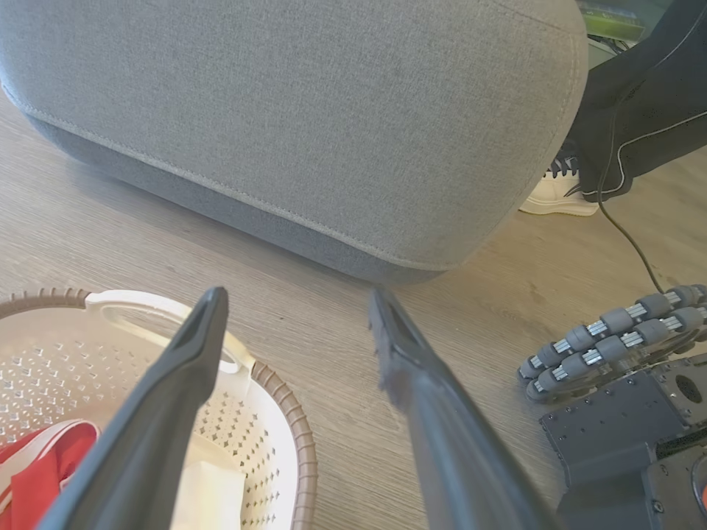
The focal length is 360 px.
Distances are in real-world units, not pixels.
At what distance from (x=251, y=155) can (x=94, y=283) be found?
0.24m

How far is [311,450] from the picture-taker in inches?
7.98

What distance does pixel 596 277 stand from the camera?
2.362 ft

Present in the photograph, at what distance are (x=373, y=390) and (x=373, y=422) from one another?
35mm

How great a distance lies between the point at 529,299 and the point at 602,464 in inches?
11.58

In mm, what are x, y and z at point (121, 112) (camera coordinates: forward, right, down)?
(320, -224, -149)

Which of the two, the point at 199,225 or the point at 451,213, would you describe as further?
the point at 199,225

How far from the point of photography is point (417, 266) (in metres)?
0.39

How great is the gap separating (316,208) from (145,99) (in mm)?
188

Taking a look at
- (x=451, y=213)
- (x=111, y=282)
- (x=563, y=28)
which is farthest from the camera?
(x=111, y=282)

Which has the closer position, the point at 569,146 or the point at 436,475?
the point at 436,475

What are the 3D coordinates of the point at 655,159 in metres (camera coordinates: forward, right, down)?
(0.685, 0.536, -0.189)

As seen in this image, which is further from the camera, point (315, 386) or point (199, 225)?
point (199, 225)

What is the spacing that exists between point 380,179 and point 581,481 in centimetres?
34.7

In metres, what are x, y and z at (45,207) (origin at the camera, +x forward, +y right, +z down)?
(0.407, -0.389, -0.073)

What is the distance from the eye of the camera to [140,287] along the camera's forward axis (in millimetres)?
391

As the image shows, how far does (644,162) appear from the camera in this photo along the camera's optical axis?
2.287ft

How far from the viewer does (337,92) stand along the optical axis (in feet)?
0.89

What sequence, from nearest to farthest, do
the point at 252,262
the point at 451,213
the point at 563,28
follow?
the point at 563,28 < the point at 451,213 < the point at 252,262

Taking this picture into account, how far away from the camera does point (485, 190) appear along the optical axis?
316 millimetres

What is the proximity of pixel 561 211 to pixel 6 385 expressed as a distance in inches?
36.44

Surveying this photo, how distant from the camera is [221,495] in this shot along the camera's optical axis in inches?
10.47

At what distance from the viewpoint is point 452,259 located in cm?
39.0
